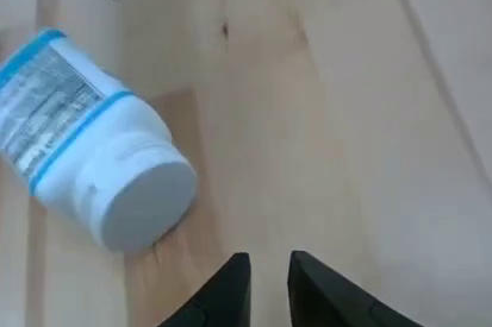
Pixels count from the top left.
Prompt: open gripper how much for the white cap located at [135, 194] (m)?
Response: around 0.038 meters

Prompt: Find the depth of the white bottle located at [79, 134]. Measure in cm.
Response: around 12.2 centimeters

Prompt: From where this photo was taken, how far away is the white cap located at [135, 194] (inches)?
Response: around 4.8 inches

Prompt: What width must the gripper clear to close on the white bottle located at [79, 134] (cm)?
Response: around 4.6 centimeters

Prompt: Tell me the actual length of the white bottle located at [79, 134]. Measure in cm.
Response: around 8.5 centimeters

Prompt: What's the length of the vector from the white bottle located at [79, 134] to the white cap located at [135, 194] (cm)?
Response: around 2.6 centimeters

